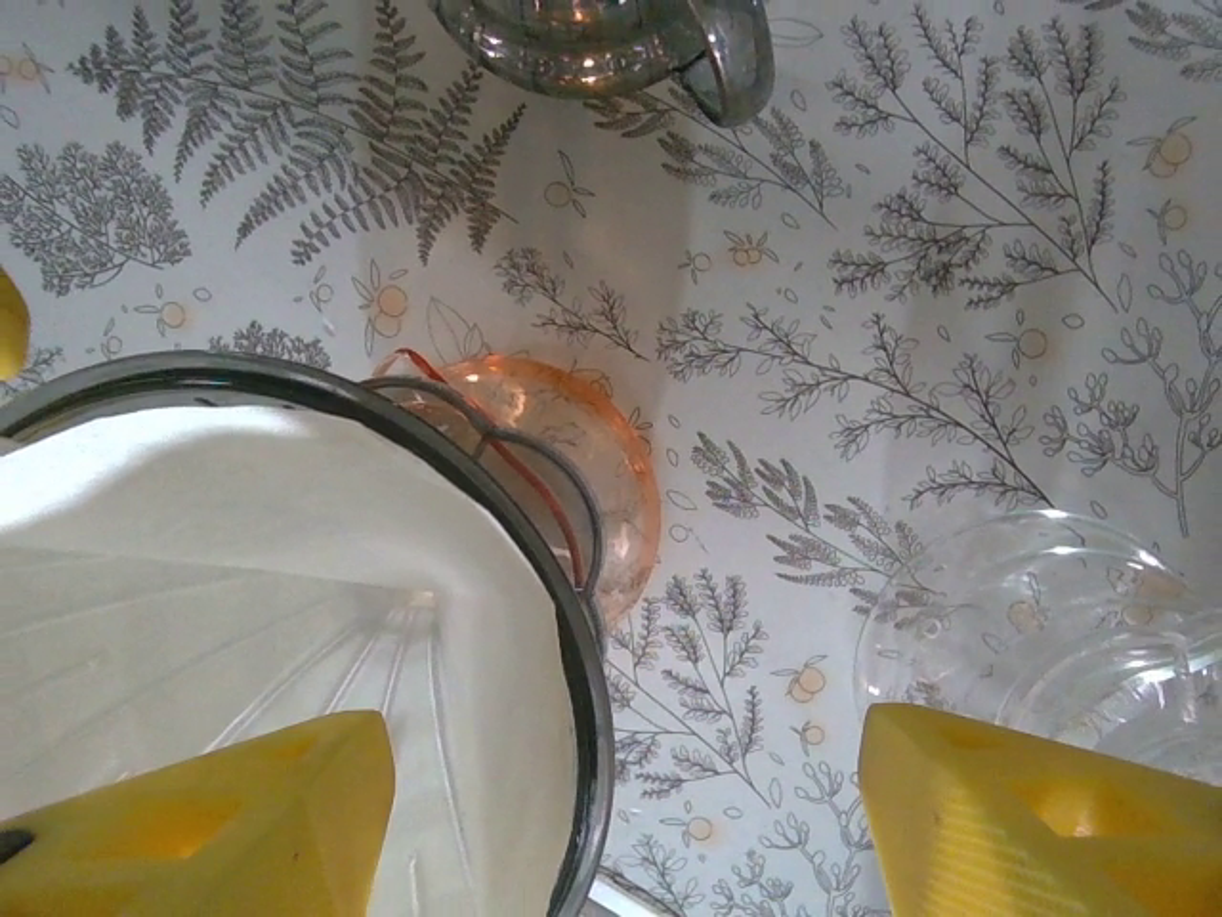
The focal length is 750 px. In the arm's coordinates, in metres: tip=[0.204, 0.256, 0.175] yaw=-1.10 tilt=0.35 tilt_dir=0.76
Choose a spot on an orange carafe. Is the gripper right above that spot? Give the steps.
Orange carafe: pixel (623, 478)
Going straight down, the gripper lands at: (669, 514)
Offset right in the image: about -0.016 m
Offset up in the image: about 0.013 m
Image right, in the arm's axes = (cos(yaw), sin(yaw)) = (cos(-1.10), sin(-1.10)) = (0.454, -0.891)
Image up, in the arm's axes = (-sin(yaw), cos(yaw)) = (0.891, 0.454)
Move = offset right * image right + offset up * image up = -0.016 * (0.454, -0.891) + 0.013 * (0.891, 0.454) = (0.004, 0.020) m
New position = tip + move = (0.204, 0.256) + (0.004, 0.020) = (0.208, 0.276) m
Distance to move = sqrt(0.004^2 + 0.020^2) = 0.02040 m
Lined up (within 0.02 m)? 0.02040 >= 0.02, so no
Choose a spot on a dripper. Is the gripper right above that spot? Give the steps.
Dripper: pixel (579, 648)
Going straight down, the gripper lands at: (669, 514)
Offset right in the image: about -0.006 m
Offset up in the image: about 0.013 m (measured in the arm's xy plane; from this camera angle, the point appears below the landing spot)
Image right, in the arm's axes = (cos(yaw), sin(yaw)) = (cos(-1.10), sin(-1.10)) = (0.454, -0.891)
Image up, in the arm's axes = (-sin(yaw), cos(yaw)) = (0.891, 0.454)
Move = offset right * image right + offset up * image up = -0.006 * (0.454, -0.891) + 0.013 * (0.891, 0.454) = (0.009, 0.011) m
New position = tip + move = (0.204, 0.256) + (0.009, 0.011) = (0.213, 0.267) m
Distance to move = sqrt(0.009^2 + 0.011^2) = 0.014 m
Lined up (within 0.02 m)? 0.014 < 0.02, so yes
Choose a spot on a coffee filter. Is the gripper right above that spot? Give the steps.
Coffee filter: pixel (230, 553)
Going straight down, the gripper lands at: (669, 514)
Offset right in the image: about -0.070 m
Offset up in the image: about 0.017 m (measured in the arm's xy plane; from this camera angle, the point appears below the landing spot)
Image right, in the arm's axes = (cos(yaw), sin(yaw)) = (cos(-1.10), sin(-1.10)) = (0.454, -0.891)
Image up, in the arm's axes = (-sin(yaw), cos(yaw)) = (0.891, 0.454)
Move = offset right * image right + offset up * image up = -0.070 * (0.454, -0.891) + 0.017 * (0.891, 0.454) = (-0.017, 0.070) m
New position = tip + move = (0.204, 0.256) + (-0.017, 0.070) = (0.187, 0.326) m
Distance to move = sqrt((-0.017)^2 + 0.070^2) = 0.072 m
Lined up (within 0.02 m)? 0.072 >= 0.02, so no
